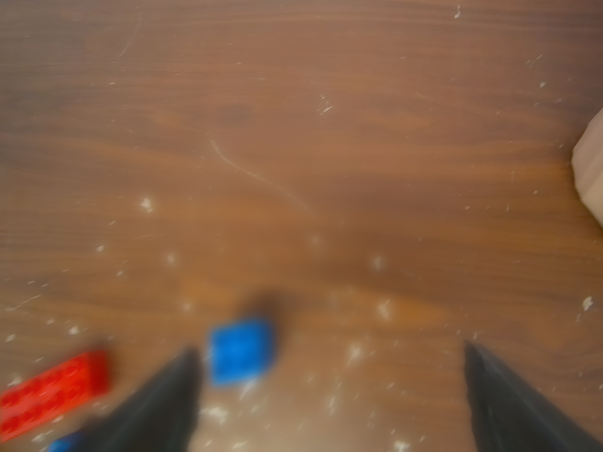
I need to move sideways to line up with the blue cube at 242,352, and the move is 0.056 m left.
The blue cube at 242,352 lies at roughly 0.186 m from the camera.
